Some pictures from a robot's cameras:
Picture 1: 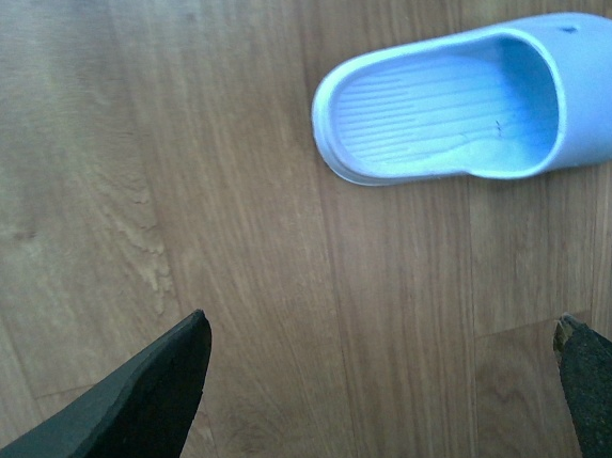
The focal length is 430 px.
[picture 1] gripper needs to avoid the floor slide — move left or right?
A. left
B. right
A
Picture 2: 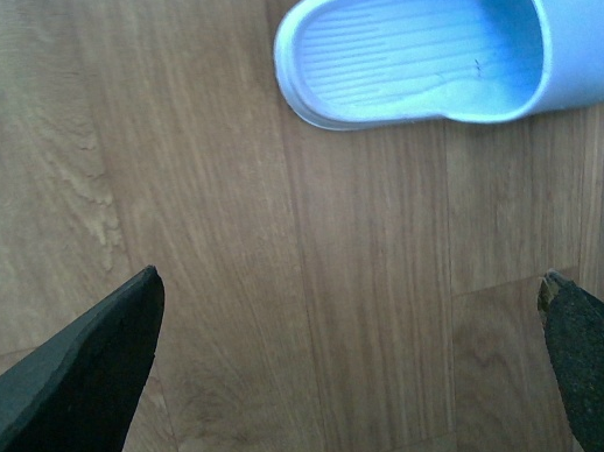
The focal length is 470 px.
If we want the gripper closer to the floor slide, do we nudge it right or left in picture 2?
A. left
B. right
B
